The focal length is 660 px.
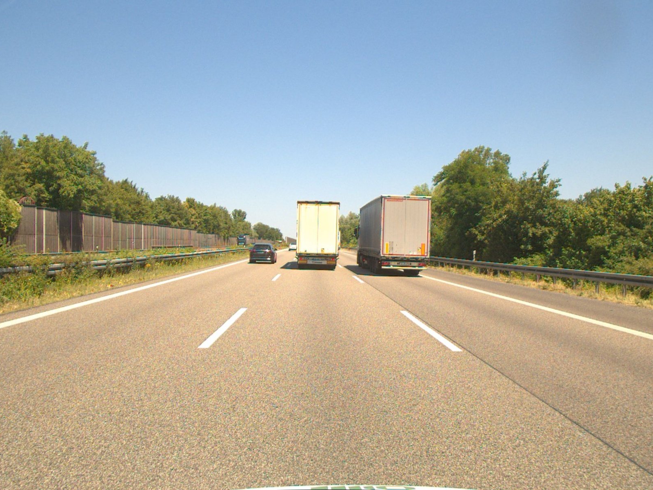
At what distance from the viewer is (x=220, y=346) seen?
9830 mm

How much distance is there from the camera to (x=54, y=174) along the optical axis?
7347 centimetres

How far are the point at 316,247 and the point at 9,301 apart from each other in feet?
80.4

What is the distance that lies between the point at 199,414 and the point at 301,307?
1018 cm

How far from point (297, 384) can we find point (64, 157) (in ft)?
247

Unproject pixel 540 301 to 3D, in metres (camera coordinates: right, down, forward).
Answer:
(6.14, 1.53, 18.85)

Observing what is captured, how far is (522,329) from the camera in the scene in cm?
1232

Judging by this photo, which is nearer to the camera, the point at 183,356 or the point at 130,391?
the point at 130,391

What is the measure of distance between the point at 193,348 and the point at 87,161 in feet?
240

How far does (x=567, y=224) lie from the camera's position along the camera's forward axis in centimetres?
3318

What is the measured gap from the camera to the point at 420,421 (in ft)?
18.8

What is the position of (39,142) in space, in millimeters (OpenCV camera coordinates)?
(-31817, -10805, 73072)

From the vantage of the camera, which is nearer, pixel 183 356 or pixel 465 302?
pixel 183 356

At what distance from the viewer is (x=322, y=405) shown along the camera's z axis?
629cm

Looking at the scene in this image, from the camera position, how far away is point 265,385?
7164 millimetres

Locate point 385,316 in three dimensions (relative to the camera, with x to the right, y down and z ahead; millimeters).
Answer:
(1285, 1468, 14292)

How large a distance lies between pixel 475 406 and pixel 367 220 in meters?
35.6

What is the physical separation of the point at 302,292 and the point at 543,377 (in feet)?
45.1

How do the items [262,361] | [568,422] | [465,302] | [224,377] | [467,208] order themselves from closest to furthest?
[568,422]
[224,377]
[262,361]
[465,302]
[467,208]

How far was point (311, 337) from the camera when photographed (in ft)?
35.5

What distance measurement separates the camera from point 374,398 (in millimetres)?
6635

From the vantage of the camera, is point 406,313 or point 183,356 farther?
point 406,313

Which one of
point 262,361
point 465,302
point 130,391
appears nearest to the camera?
point 130,391
